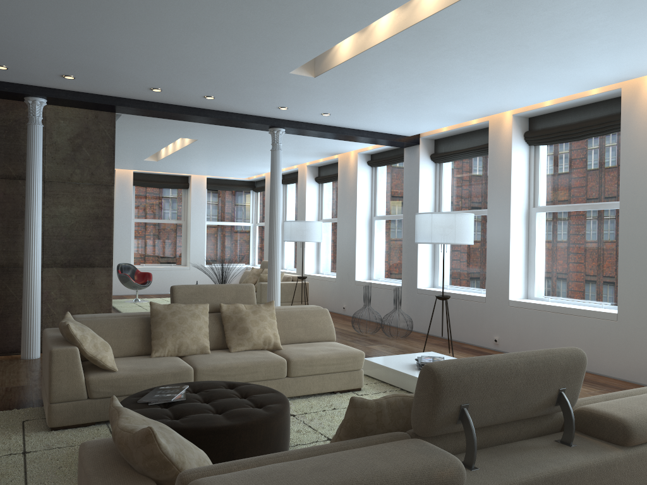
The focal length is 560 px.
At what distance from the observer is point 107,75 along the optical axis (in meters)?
5.66

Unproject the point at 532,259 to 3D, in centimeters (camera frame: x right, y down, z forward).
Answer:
(266, 22, 712)

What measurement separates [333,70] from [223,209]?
33.0 ft

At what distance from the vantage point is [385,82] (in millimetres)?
5717

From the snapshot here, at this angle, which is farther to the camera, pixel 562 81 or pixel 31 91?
pixel 31 91

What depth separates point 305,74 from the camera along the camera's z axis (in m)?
5.55

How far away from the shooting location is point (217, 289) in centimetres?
513

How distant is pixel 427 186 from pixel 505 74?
134 inches

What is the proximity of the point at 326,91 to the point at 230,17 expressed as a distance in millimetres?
2085

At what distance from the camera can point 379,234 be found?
10.1 meters

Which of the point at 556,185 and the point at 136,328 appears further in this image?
the point at 556,185

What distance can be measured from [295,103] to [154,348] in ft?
11.3

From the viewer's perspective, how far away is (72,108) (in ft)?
21.9

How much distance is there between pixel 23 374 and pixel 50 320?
115 centimetres

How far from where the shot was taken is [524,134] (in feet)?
23.4

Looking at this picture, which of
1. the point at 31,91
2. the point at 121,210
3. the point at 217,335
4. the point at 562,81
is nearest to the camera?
the point at 217,335

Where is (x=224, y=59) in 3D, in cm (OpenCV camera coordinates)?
(-90, -166, 508)

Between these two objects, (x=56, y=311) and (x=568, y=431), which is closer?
(x=568, y=431)

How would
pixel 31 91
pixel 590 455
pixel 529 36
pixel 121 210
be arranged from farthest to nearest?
pixel 121 210
pixel 31 91
pixel 529 36
pixel 590 455

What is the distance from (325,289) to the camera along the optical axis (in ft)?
36.6

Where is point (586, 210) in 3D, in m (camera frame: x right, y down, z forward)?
(3.04, -0.37, 6.47)

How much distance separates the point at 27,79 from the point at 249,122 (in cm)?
258

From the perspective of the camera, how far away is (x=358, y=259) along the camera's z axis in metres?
10.2
